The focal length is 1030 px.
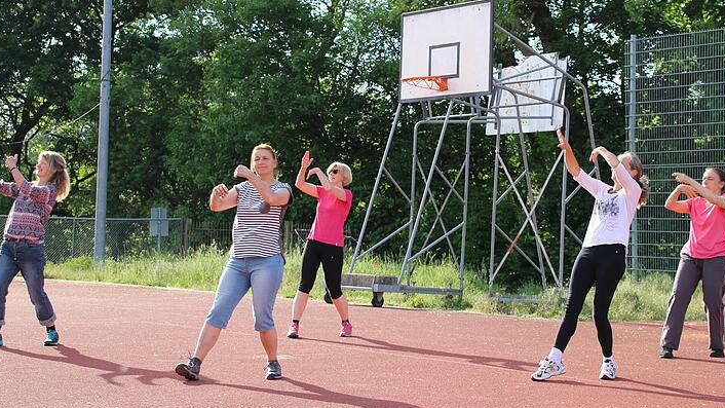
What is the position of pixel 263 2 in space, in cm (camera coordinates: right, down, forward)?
(-311, -633, 3240)

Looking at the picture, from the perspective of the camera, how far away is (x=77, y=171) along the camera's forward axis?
43324mm

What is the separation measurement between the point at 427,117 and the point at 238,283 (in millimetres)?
10150

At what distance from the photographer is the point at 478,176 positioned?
104ft

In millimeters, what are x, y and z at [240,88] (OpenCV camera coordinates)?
(-3726, -3522, 31575)

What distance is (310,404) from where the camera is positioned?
23.4 feet

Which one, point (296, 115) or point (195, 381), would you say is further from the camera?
point (296, 115)

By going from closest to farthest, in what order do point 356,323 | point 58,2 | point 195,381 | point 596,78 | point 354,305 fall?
point 195,381 < point 356,323 < point 354,305 < point 596,78 < point 58,2

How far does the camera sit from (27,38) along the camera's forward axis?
39.1 meters

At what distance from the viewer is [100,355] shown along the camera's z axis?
9.58 m

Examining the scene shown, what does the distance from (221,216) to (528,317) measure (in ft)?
66.7

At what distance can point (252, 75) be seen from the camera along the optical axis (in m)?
32.2

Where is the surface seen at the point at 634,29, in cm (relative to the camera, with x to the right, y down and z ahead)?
(772, -496, 2923)

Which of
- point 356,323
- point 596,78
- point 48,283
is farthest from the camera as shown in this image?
point 596,78

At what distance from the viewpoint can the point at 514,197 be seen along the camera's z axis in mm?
29615

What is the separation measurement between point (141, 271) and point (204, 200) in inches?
504

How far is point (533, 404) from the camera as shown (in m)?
7.35

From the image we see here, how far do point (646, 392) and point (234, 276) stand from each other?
3363 mm

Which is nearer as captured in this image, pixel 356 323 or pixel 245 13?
pixel 356 323

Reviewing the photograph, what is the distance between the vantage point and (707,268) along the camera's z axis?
10.7m

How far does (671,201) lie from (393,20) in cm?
2171

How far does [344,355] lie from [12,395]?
142 inches

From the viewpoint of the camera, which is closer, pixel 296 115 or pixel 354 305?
pixel 354 305
